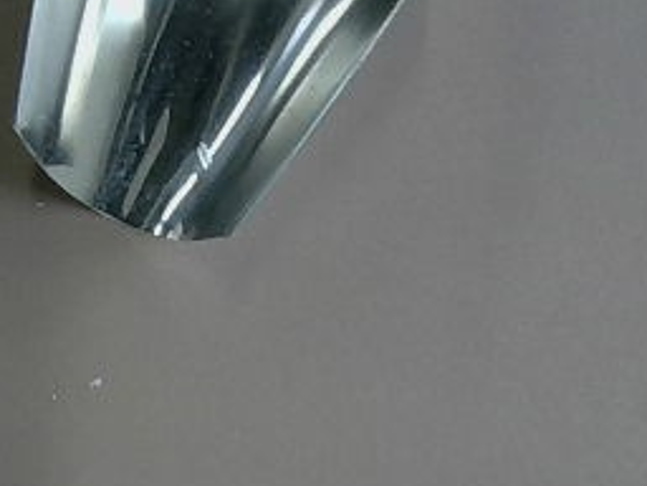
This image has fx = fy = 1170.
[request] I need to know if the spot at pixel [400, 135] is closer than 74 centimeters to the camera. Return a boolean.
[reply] True
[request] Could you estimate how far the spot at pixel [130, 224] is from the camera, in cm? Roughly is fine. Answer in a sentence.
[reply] The distance between the lens and the spot at pixel [130, 224] is 32 centimeters.
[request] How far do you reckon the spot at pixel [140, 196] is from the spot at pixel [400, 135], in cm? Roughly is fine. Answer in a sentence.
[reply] A string stretched from the spot at pixel [140, 196] to the spot at pixel [400, 135] would measure 8 centimeters.
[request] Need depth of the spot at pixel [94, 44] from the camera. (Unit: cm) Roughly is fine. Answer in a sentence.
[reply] The spot at pixel [94, 44] lies at roughly 31 centimeters from the camera.
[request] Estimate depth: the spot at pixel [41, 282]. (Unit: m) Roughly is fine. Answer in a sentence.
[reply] The spot at pixel [41, 282] lies at roughly 0.34 meters from the camera.
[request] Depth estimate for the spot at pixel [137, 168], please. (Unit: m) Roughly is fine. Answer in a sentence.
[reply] The distance between the lens and the spot at pixel [137, 168] is 0.31 meters.
